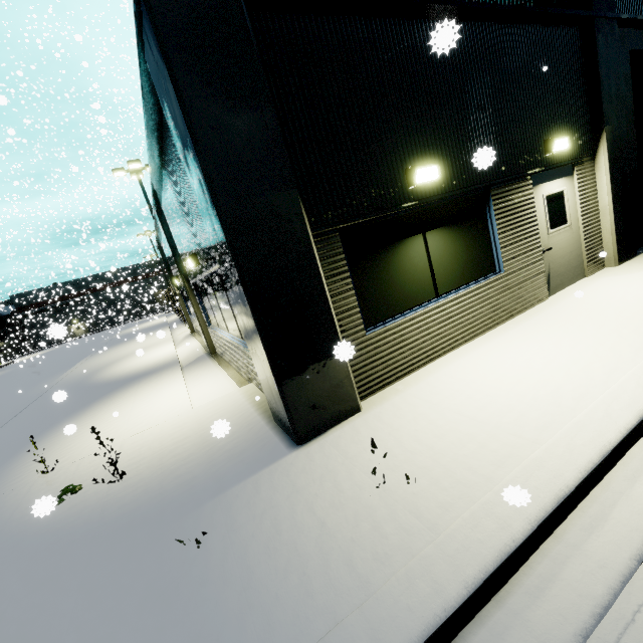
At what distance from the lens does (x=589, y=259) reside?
274 inches

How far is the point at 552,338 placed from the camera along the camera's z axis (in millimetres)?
4730

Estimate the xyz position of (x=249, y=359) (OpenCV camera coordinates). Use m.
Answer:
(-1.33, 0.70, 5.96)

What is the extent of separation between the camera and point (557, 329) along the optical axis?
4.97m

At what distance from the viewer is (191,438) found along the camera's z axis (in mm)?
4980

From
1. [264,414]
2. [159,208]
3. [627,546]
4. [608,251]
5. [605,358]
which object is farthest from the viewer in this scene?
[159,208]

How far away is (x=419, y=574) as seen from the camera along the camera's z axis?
2055 mm

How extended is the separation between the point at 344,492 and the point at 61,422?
27.6 feet

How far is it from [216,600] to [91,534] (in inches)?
80.5

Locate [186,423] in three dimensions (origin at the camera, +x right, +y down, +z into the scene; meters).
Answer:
(-2.36, 1.78, 5.61)

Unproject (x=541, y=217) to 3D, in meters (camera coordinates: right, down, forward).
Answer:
(4.24, -2.01, 6.21)

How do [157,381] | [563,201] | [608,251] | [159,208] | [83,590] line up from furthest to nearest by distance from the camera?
[159,208] → [157,381] → [608,251] → [563,201] → [83,590]

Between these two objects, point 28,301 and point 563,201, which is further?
point 28,301

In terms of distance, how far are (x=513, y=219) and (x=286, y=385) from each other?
505 centimetres

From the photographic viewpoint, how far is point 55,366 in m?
24.3

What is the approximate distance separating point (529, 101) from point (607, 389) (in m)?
5.33

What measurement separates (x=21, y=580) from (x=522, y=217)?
27.5ft

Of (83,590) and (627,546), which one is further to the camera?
(83,590)

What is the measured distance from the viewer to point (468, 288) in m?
5.36

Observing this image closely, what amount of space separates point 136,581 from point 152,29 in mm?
4939

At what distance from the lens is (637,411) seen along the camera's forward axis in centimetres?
282

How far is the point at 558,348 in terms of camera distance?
14.4 ft

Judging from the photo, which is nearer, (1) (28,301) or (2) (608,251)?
(2) (608,251)
